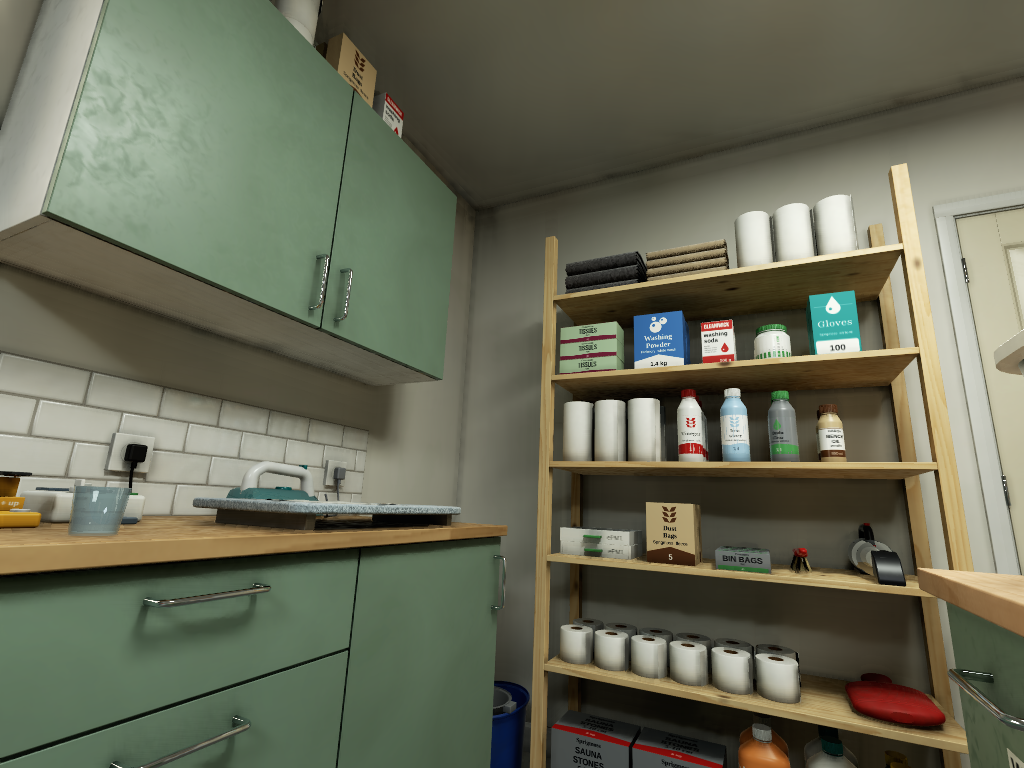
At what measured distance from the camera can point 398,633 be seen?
3.554ft

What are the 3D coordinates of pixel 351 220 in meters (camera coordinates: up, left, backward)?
(0.461, 0.452, -1.406)

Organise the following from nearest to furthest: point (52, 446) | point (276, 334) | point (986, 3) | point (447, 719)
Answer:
point (52, 446), point (447, 719), point (276, 334), point (986, 3)

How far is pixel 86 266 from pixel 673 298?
1697mm

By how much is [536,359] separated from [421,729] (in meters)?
1.560

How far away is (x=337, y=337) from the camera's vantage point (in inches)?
53.15

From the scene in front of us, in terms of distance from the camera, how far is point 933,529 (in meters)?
1.595

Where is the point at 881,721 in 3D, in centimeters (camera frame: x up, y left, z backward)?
(-87.2, -95.4, -128.8)

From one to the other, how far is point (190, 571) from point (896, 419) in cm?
199.5

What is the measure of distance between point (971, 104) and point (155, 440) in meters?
2.856

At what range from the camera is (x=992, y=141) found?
5.798 ft

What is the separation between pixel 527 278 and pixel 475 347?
43.3 centimetres

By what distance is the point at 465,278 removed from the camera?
2.594 metres

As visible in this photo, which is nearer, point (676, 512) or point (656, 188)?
point (676, 512)

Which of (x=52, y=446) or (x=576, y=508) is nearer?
(x=52, y=446)

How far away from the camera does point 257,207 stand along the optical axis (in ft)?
3.723

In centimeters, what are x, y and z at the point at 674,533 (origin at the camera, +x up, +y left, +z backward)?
(-48.1, -52.2, -160.4)

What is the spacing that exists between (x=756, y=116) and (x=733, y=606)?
1.894 metres

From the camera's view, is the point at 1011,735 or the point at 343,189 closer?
the point at 1011,735

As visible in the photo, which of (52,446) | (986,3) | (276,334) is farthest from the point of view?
(986,3)

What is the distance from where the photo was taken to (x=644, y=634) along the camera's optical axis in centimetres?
169.9

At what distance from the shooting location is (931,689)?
1.500 meters

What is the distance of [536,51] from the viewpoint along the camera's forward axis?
1761mm
